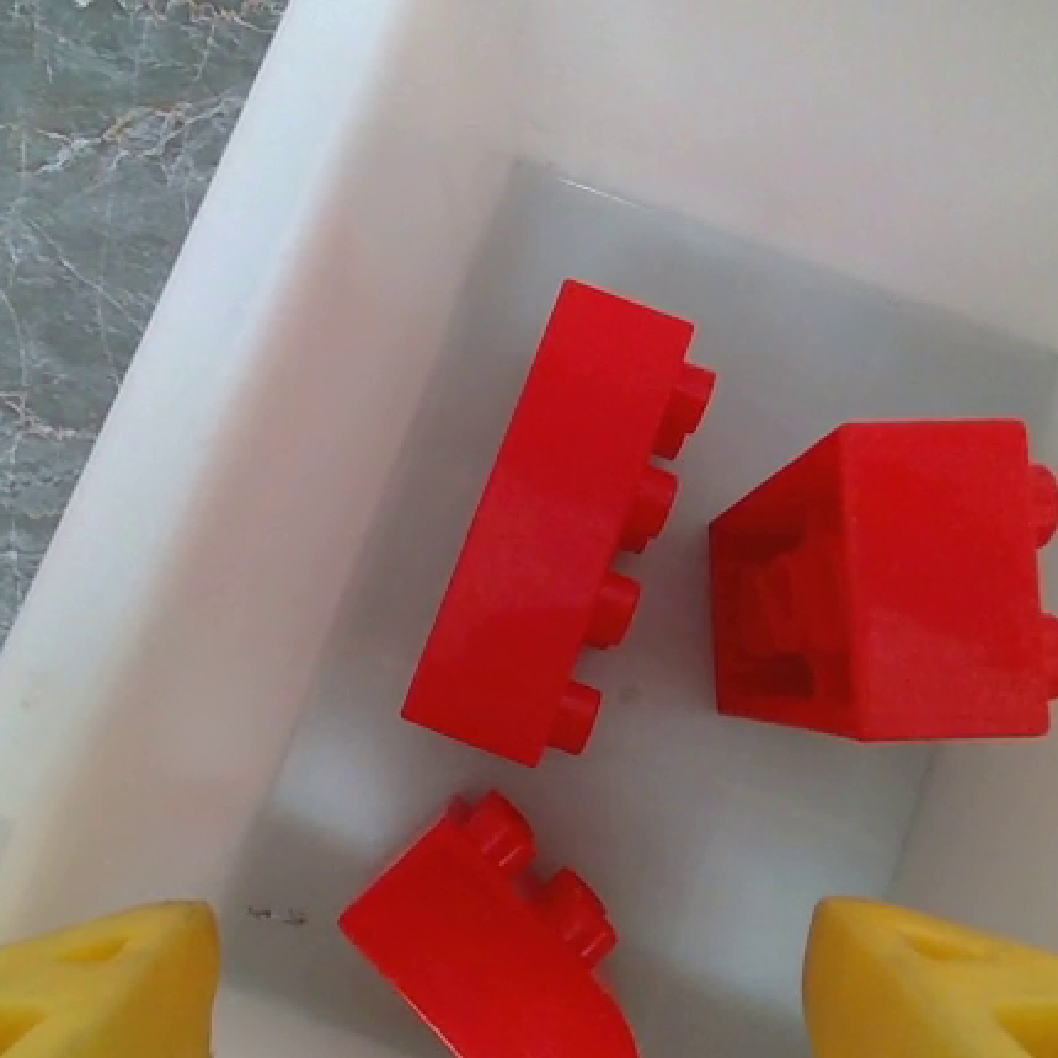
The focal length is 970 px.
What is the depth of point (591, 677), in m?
0.156
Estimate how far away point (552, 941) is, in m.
0.124
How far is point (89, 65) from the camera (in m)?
0.170
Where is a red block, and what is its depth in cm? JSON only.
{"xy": [576, 493], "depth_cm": 12.6}
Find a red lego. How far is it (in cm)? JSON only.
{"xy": [493, 948], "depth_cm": 12.4}
